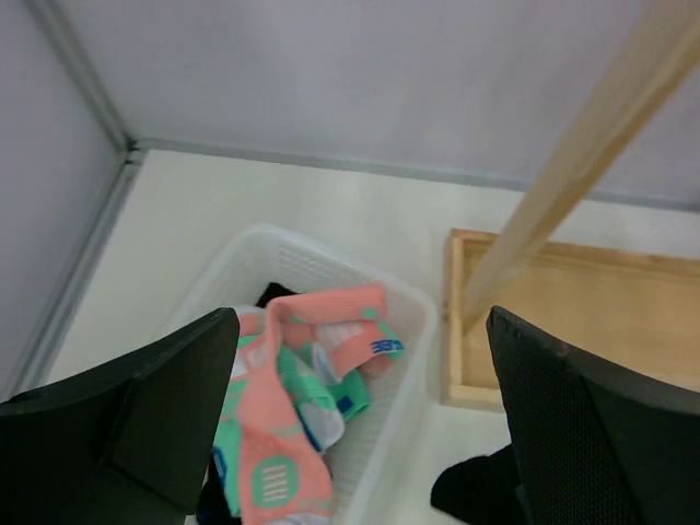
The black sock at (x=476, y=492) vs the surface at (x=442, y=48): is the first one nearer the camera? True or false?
True.
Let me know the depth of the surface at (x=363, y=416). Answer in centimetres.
49.6 centimetres.
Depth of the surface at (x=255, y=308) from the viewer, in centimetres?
51.5 centimetres.
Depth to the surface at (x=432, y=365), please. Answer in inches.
22.0 inches.
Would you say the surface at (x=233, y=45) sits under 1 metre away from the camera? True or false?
True.
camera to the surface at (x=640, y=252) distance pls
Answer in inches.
26.3 inches.
